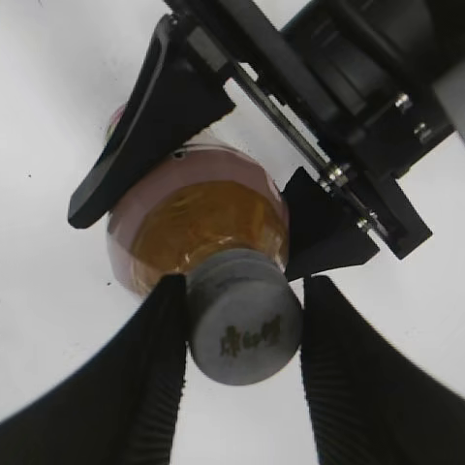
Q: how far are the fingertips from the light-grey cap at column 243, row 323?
approximately 0.5 in
